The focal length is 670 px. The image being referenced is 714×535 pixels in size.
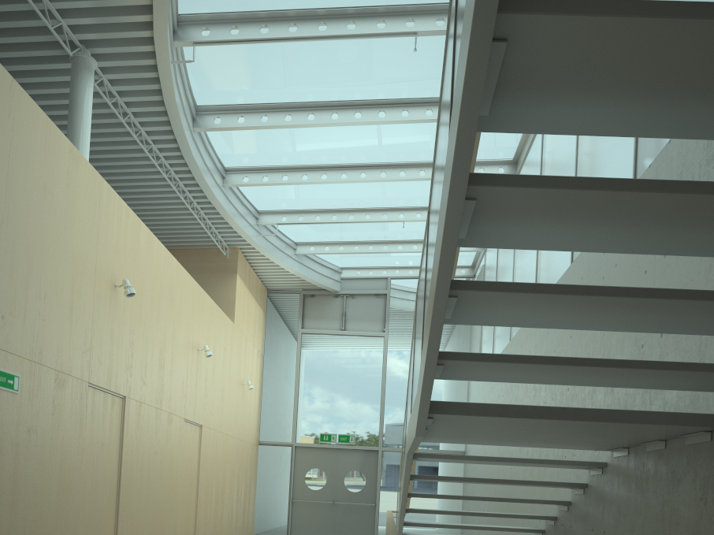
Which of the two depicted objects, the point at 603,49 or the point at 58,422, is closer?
the point at 603,49

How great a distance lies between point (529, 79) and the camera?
1.92 metres

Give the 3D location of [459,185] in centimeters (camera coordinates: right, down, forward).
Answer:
(29, -22, 203)

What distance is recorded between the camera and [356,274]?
52.7 feet

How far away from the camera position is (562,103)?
6.56 ft

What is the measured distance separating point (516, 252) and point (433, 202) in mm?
7246

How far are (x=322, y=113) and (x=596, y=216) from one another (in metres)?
7.62

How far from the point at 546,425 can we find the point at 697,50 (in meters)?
2.21

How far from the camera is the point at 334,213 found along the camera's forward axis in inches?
506

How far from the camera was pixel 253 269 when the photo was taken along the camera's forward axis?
574 inches

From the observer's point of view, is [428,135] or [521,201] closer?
[521,201]

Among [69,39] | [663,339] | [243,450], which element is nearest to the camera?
[663,339]

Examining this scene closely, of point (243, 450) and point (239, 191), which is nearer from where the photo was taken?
point (239, 191)

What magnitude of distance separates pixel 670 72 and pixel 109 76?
23.4 ft

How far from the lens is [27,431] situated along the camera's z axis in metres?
5.44

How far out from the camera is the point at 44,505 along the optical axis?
5576 mm

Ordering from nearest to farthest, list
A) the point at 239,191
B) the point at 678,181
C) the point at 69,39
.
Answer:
the point at 678,181 < the point at 69,39 < the point at 239,191

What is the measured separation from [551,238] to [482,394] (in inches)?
413

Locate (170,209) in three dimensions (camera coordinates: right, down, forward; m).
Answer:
(-2.97, -0.84, 11.50)

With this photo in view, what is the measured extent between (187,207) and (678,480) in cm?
927

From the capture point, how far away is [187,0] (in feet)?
25.3

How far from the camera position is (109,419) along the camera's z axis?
7.10 meters

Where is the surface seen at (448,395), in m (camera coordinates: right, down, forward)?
(2.07, 2.80, 15.07)
